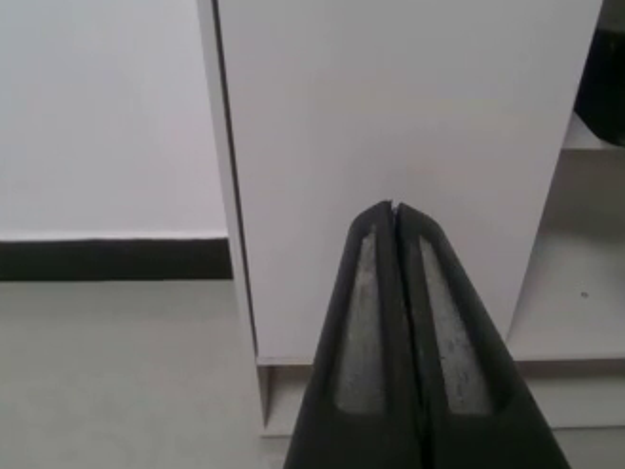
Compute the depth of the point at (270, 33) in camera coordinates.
Somewhere near 38.3 cm.
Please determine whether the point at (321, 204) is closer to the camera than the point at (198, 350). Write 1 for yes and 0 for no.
1
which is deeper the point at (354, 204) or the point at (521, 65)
My answer is the point at (354, 204).
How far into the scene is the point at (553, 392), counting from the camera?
About 70.8 cm from the camera.
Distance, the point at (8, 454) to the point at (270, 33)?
Just about 56.7 cm.
